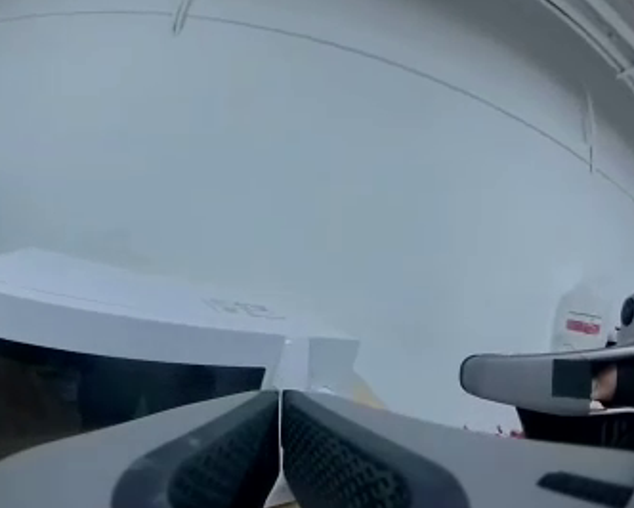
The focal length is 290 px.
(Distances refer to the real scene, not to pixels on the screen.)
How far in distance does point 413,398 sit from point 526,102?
1912mm

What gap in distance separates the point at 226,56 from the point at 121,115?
0.567 m

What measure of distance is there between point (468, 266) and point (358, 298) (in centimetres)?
62.2

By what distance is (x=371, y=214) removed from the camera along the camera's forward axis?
1.299m

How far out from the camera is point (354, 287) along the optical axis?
1269mm

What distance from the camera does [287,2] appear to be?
1.243m

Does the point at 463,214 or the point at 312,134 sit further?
the point at 463,214

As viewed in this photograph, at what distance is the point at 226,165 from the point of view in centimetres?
115.9

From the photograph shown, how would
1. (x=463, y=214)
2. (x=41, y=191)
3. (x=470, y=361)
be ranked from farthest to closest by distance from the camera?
(x=463, y=214), (x=41, y=191), (x=470, y=361)

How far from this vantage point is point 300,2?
126.0cm

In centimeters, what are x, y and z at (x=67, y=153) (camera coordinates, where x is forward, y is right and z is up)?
(99.1, -112.1, 46.5)

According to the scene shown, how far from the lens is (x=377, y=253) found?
129.8cm

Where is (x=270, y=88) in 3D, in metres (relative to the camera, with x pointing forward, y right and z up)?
(1.210, -0.201, 0.764)

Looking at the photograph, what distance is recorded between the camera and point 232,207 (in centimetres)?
116.1

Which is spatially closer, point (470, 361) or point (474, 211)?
point (470, 361)

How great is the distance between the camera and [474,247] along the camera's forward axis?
1.425 m

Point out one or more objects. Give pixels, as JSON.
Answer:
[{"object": "white toaster oven", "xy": [109, 348]}]

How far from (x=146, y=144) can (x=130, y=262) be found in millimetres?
526
